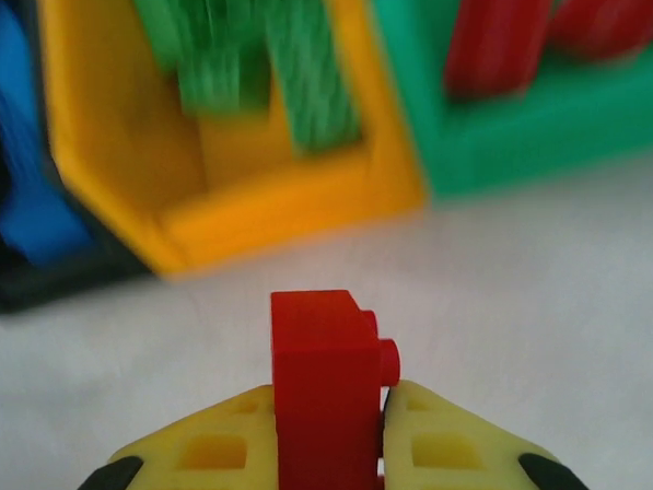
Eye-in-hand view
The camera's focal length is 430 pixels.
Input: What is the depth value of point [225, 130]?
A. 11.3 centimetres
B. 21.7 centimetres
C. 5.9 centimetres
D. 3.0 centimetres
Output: B
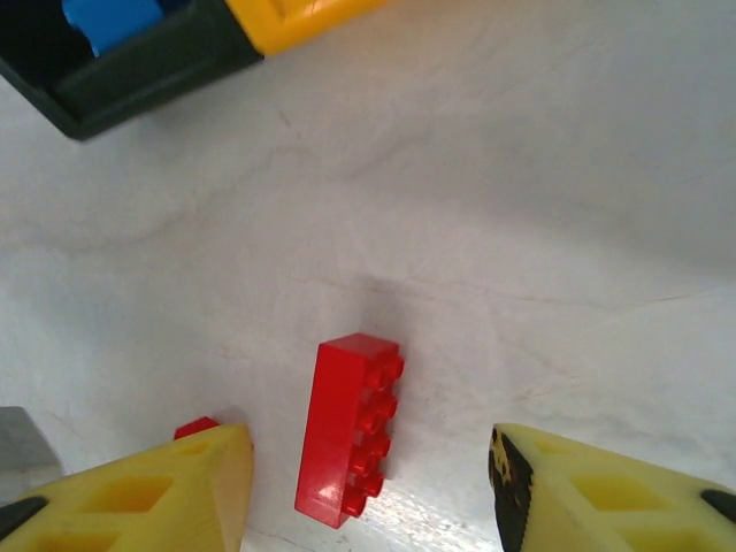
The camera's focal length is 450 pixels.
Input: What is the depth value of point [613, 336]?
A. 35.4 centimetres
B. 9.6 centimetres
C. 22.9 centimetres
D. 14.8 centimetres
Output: D
